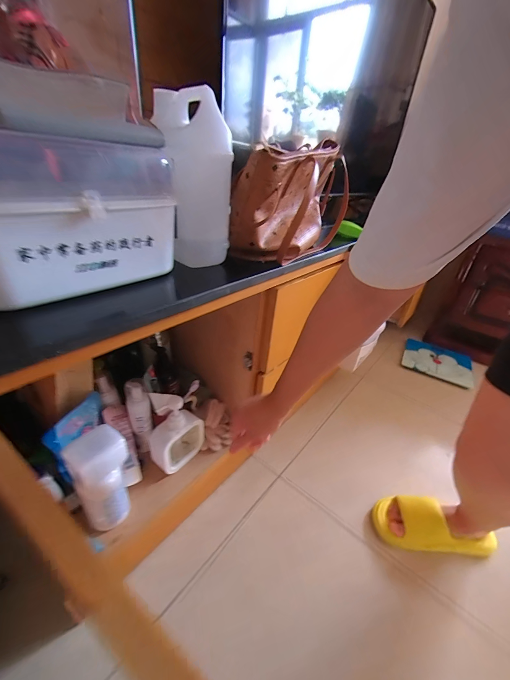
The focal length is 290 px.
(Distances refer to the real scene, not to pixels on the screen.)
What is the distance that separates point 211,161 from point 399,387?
3.637 ft

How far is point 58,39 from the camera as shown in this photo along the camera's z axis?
492 mm

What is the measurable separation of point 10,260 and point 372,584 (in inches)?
34.01

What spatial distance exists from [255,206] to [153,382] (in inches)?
17.35

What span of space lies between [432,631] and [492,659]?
0.311 feet

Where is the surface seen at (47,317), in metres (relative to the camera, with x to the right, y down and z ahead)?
(-0.231, -0.025, 0.323)

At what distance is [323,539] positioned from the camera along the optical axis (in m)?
0.695

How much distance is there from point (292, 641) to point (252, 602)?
0.094 meters

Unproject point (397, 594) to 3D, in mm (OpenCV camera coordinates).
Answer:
(306, 546, 624)

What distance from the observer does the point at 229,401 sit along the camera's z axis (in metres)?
0.749

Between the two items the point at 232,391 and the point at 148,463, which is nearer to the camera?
the point at 148,463

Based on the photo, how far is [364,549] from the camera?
2.254ft

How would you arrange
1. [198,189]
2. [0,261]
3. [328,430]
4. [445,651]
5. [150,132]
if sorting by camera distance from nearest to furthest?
[0,261] → [150,132] → [198,189] → [445,651] → [328,430]

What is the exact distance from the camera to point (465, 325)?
135.1 centimetres

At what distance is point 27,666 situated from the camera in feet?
1.545

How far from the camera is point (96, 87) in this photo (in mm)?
344

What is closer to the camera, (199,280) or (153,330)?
(153,330)

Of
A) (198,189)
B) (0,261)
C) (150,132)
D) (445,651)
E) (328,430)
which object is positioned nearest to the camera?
(0,261)

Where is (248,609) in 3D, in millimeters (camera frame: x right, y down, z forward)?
(-13, 535, 577)

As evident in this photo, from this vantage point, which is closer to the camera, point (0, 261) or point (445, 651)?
point (0, 261)

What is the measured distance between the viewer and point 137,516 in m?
0.573

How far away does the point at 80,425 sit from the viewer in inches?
21.87

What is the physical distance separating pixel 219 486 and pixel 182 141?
0.723 meters
